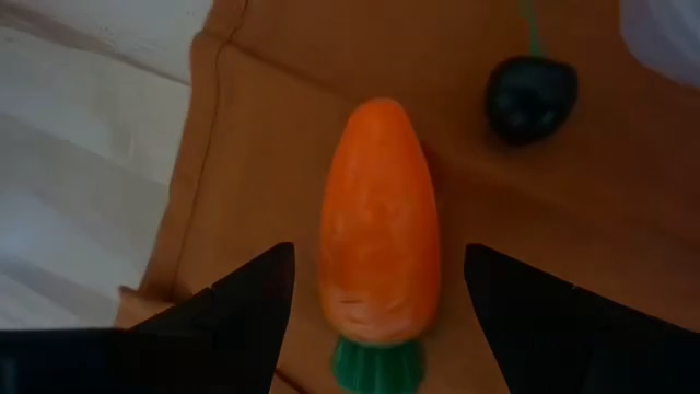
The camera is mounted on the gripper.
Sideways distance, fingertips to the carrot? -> Left: 0.002 metres
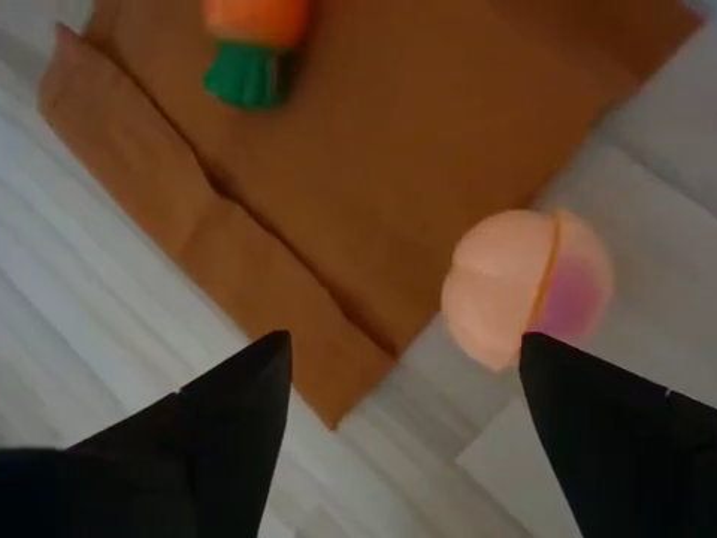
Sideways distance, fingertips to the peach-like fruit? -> Right: 0.034 metres
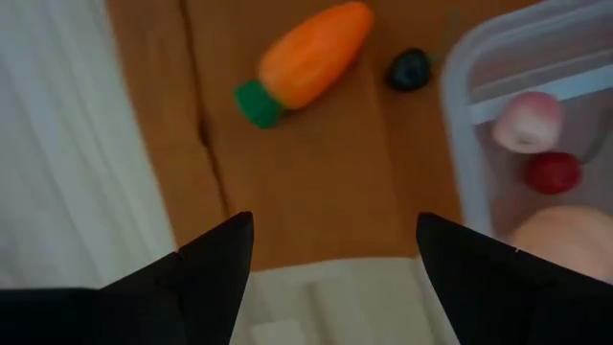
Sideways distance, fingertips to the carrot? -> Left: 0.011 metres
